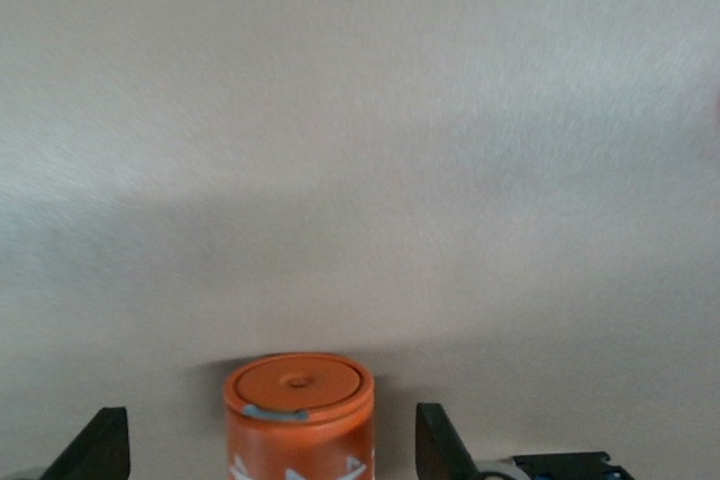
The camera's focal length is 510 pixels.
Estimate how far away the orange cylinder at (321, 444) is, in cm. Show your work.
Physical size: about 4.0 cm
Endpoints: (228, 444), (373, 444)
Size in pixels = 373 - 228 = 145 px
Depth = focal length * physical size / size in pixels = 510 * 4.0 / 145 = 14.1 cm
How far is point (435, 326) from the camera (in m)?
0.17
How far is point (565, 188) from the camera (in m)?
0.16
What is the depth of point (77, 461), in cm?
11.9
